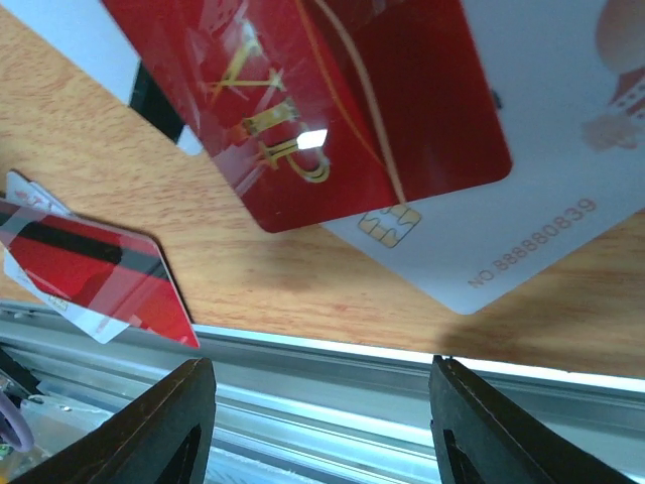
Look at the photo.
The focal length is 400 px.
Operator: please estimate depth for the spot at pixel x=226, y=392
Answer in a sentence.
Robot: It's 16.5 cm away.
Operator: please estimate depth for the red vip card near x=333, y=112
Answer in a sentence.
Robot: It's 6.5 cm away.
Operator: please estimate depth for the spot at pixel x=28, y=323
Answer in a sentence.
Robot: It's 24.8 cm away.
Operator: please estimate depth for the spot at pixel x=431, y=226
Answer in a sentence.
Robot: It's 7.3 cm away.
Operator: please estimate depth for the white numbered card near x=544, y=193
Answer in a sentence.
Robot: It's 6.1 cm away.
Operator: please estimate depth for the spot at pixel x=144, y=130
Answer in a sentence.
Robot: It's 8.7 cm away.
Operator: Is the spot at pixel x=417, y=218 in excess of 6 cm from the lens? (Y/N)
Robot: Y
